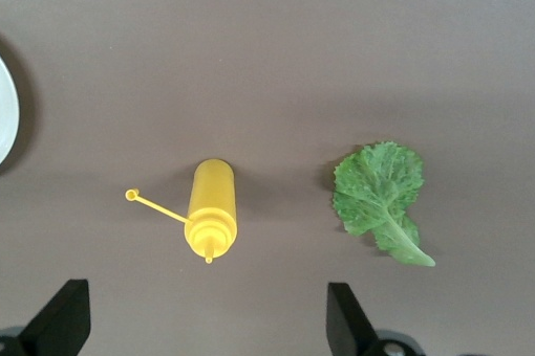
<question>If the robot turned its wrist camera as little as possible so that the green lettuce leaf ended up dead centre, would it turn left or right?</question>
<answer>right</answer>
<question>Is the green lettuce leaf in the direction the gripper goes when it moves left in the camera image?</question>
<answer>no</answer>
